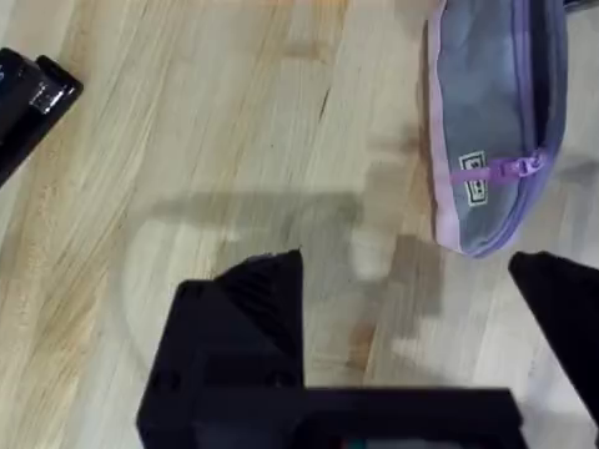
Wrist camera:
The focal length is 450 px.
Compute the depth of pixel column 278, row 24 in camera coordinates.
Looks like 398 millimetres.
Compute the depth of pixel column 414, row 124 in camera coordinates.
Looks like 396 millimetres.
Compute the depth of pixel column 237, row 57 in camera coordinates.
Looks like 395 millimetres.
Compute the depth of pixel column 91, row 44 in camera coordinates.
Looks like 392 millimetres.
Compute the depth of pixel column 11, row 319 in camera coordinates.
Looks like 376 millimetres.
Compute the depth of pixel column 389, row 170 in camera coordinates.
Looks like 393 millimetres.
